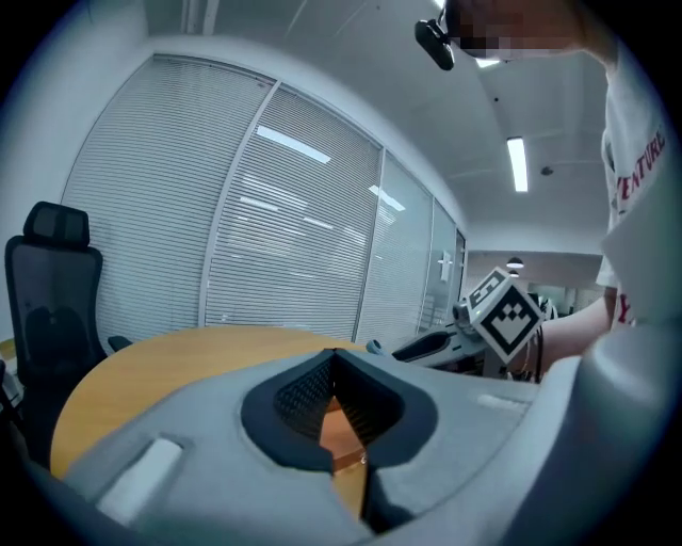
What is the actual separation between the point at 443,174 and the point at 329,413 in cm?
340.9

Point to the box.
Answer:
(339,430)

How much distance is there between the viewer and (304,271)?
1.013 meters

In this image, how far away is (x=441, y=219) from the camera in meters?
2.243

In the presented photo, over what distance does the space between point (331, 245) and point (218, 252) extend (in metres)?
0.703

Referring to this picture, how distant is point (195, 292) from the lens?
0.657 metres

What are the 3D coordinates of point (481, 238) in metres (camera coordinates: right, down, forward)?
(3.413, -0.803, 3.133)

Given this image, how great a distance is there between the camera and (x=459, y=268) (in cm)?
319.6

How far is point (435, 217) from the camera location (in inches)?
82.07

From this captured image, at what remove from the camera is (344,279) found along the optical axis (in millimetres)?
1207

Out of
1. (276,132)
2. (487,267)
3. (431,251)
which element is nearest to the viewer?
(276,132)

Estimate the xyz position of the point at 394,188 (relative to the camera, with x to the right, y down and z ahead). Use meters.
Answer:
(0.559, -0.856, 1.500)

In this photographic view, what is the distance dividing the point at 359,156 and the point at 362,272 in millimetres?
1008

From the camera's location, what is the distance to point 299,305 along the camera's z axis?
1010 mm

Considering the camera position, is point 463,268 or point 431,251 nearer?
point 431,251

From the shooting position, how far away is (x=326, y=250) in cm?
109.6

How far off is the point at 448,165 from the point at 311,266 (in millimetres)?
3216

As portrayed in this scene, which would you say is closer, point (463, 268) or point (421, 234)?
point (421, 234)
